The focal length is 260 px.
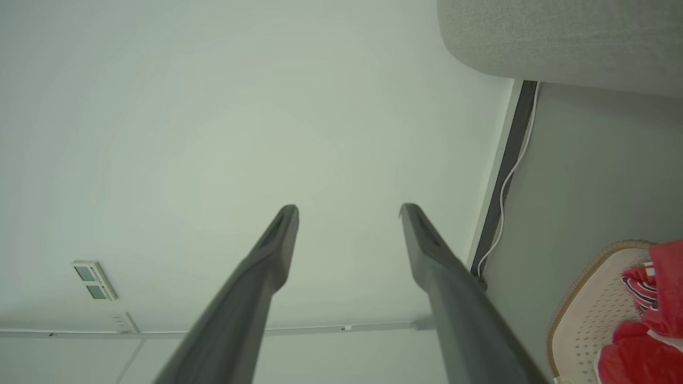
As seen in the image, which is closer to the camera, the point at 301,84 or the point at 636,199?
the point at 636,199

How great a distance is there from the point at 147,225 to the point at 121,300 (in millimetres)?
382

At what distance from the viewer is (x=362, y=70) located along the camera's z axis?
0.61m

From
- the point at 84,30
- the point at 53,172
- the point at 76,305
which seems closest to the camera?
the point at 84,30

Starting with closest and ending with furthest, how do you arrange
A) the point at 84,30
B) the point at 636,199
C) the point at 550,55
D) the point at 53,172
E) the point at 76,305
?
1. the point at 550,55
2. the point at 636,199
3. the point at 84,30
4. the point at 53,172
5. the point at 76,305

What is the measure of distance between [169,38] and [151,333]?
104.8cm

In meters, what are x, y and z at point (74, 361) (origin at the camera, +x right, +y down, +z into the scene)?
(-0.952, 0.615, 0.885)

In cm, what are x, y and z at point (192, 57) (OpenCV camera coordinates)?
(-33.0, -29.7, 58.1)

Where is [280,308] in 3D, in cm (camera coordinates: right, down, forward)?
(-22.3, 43.9, 97.3)

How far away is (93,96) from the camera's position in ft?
1.99

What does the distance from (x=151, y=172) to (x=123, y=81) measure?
23.1 cm

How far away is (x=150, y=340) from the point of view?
968 millimetres

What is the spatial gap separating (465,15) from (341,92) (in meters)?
0.34

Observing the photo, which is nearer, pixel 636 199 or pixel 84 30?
pixel 636 199

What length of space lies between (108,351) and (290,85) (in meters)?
1.15

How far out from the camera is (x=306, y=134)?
0.67 meters

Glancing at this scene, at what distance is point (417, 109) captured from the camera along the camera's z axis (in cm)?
65.9

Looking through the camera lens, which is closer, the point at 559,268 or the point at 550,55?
the point at 550,55

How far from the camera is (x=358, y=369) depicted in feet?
2.90

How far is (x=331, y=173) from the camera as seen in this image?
2.393 ft

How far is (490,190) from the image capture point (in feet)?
2.51

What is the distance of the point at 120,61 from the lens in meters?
0.58

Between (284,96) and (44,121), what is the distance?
2.005 feet
